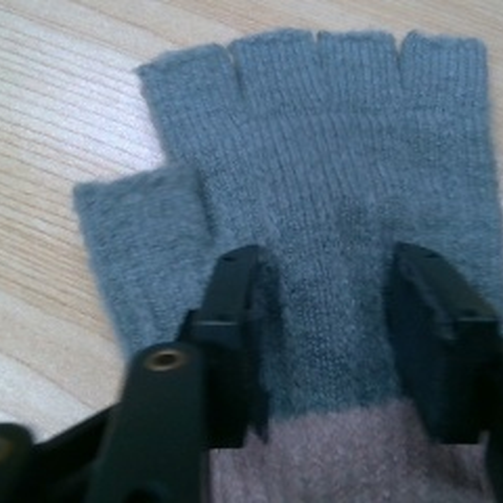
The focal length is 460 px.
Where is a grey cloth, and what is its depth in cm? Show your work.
Location: (323, 130)
Opposite edges: (86, 243), (497, 202)
Size in pixels = sqrt((497 - 86)^2 + (243 - 202)^2) = 413 px
Physical size ≈ 10.4 cm
Distance = focal length * physical size / size in pixels = 460 * 10.4 / 413 = 11.6 cm
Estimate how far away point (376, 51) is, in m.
0.114
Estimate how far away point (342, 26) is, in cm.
13.6
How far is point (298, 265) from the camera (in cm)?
9.7
